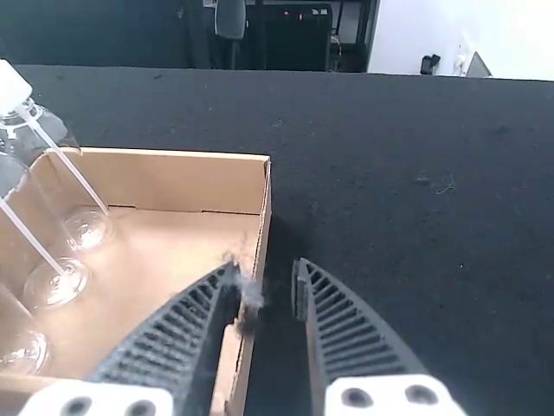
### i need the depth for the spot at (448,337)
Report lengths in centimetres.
Depth: 21 centimetres.

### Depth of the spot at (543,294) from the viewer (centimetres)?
About 22 centimetres from the camera.

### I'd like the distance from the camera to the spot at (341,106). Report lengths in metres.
0.36 metres.

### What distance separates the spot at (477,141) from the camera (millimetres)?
Its depth is about 312 millimetres.

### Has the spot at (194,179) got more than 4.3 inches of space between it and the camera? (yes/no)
yes

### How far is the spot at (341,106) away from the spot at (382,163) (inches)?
Roughly 3 inches in a straight line.

